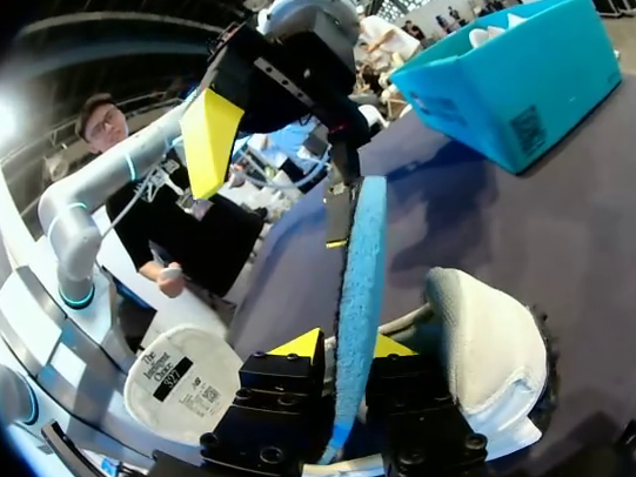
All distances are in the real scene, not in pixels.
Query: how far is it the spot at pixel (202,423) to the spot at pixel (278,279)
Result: 43 centimetres
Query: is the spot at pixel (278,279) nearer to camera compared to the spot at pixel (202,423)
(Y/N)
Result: N
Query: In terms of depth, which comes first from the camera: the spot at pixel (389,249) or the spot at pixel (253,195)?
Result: the spot at pixel (389,249)
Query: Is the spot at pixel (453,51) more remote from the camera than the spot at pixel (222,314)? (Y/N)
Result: N
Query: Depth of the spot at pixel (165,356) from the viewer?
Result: 11 centimetres
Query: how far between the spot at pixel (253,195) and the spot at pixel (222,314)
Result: 237 centimetres
